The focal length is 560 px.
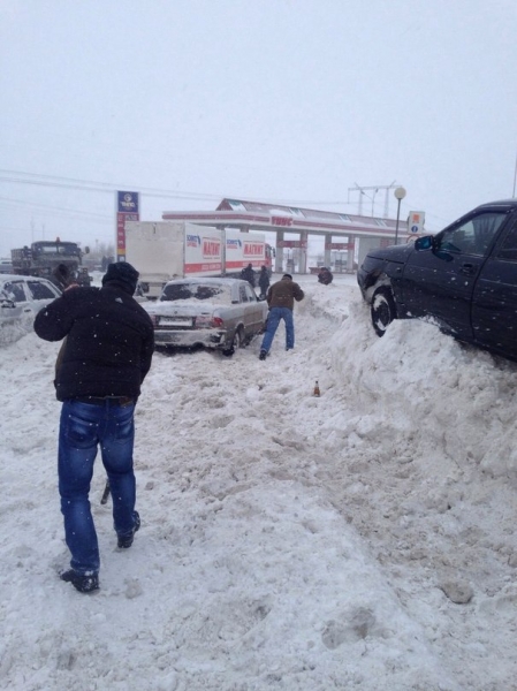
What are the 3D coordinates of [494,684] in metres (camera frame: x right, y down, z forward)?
(1.13, 1.62, 2.66)

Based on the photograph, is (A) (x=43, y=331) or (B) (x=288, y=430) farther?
(B) (x=288, y=430)

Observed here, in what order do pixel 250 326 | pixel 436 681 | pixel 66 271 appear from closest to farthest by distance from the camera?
pixel 436 681 → pixel 66 271 → pixel 250 326

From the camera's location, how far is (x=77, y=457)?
3.30 meters

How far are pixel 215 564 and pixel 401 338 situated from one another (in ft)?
11.2

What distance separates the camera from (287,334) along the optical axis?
1123cm

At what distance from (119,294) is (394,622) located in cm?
246

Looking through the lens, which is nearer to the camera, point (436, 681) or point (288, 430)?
point (436, 681)

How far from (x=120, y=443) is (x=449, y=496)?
2.56 m

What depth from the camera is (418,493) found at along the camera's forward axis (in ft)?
14.6

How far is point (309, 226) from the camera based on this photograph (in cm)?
4216

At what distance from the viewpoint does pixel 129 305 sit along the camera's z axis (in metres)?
3.56

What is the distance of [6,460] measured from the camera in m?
5.14

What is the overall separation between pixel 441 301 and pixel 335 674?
3860 mm

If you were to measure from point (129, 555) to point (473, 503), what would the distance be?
2.55 metres

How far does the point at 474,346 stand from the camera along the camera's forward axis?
5.21m

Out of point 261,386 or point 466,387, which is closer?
point 466,387

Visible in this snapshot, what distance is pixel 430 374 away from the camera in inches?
207

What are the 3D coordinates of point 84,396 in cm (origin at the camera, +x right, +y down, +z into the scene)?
(-103, 30, 329)

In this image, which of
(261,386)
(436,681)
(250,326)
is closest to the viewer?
(436,681)

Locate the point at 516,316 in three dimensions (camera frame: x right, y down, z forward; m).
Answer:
(2.09, -0.24, 4.50)

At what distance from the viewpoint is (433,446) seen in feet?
15.9

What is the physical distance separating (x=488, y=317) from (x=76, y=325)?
345 cm
